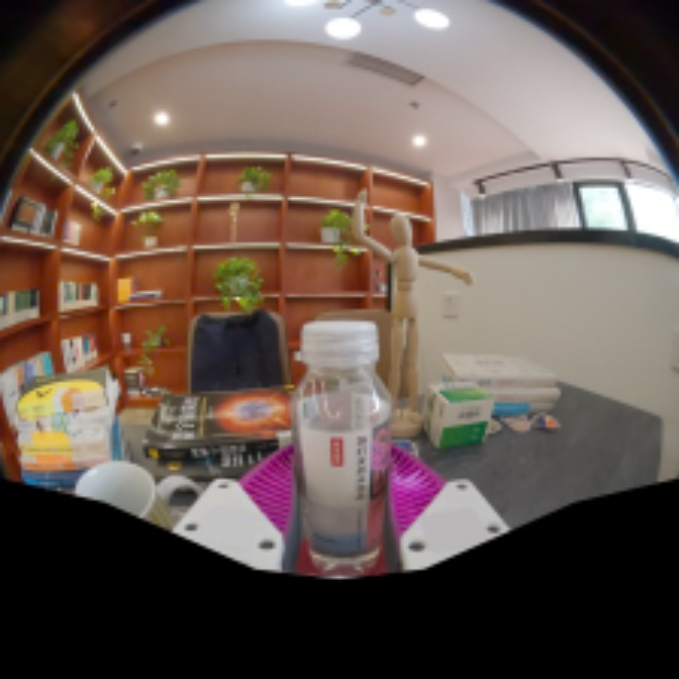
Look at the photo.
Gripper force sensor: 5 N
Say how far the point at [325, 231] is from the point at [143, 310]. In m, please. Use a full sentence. The segment joining the point at [325, 231] and the point at [143, 310] has a length of 1.80 meters.
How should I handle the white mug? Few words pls Gently, by the handle, kept upright
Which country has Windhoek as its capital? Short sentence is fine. Windhoek is the capital of Namibia.
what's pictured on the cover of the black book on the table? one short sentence It has a glowing orange burst on it.
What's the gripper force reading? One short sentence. The gripper force sensor reads 5 N.
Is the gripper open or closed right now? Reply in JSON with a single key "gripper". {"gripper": "open"}
